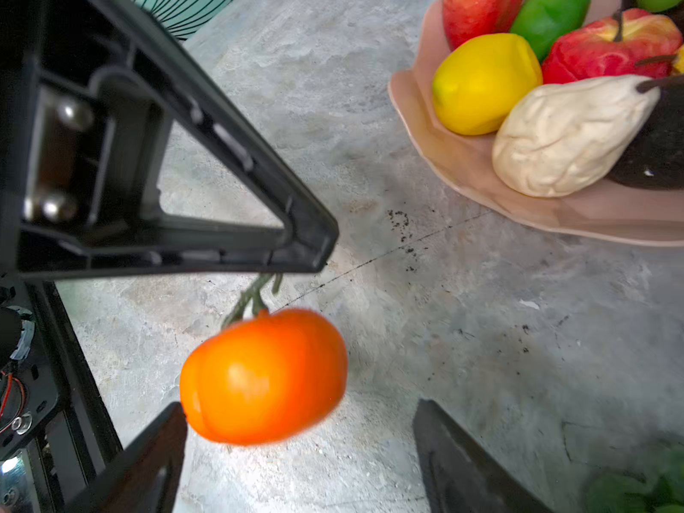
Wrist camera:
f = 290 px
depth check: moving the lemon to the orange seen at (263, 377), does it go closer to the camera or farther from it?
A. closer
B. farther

A. closer

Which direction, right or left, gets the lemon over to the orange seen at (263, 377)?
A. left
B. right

A. left

